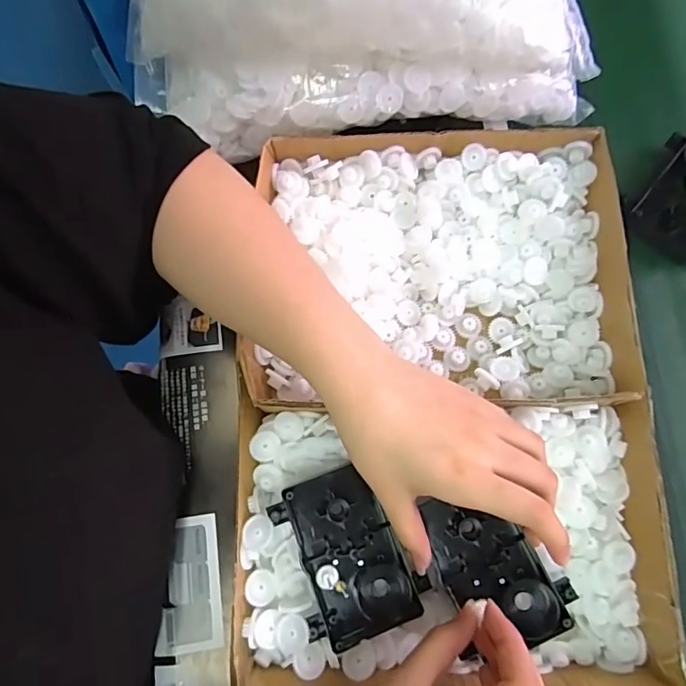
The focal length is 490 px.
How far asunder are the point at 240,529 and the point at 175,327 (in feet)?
0.553

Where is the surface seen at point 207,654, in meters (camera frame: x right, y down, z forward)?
(-0.093, 0.214, 0.337)

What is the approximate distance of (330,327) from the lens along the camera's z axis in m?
0.281

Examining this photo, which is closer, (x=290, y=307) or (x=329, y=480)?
(x=290, y=307)

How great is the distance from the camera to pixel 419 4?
316 millimetres

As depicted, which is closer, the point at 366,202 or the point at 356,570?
the point at 356,570

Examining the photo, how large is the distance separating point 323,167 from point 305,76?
2.55 inches

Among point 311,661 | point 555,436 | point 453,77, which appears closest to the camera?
point 311,661

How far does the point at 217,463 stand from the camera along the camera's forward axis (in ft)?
1.212

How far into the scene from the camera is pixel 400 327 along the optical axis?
379mm

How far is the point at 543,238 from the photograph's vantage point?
1.214 feet

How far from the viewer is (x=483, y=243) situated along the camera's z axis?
378 millimetres

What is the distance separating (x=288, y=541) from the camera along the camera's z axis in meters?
0.327

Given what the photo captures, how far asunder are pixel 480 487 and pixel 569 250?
20.4 centimetres

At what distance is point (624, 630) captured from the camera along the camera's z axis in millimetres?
308

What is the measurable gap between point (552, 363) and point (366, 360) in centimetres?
16.1

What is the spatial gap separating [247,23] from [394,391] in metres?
0.272

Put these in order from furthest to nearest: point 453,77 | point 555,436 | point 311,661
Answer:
point 453,77, point 555,436, point 311,661

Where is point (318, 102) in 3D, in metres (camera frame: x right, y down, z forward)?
(-0.019, -0.182, 0.371)

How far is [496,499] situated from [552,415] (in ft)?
0.338

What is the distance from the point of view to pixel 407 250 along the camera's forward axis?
38.0 cm

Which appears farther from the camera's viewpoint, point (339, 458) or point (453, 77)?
point (453, 77)

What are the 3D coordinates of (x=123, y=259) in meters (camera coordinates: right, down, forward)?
(-0.130, -0.050, 0.290)
